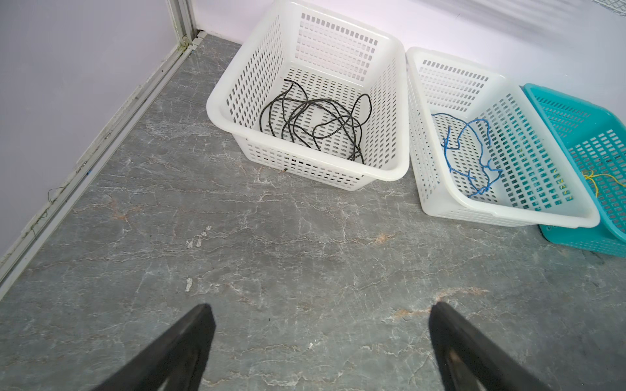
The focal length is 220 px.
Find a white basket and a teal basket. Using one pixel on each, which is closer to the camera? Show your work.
White basket: pixel (307, 45), depth ≈ 47.4 cm
Teal basket: pixel (568, 114), depth ≈ 53.2 cm
Depths: 47.4 < 53.2
Closer: white basket
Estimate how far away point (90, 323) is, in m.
0.230
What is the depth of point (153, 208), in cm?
29.6
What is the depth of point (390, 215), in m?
0.374
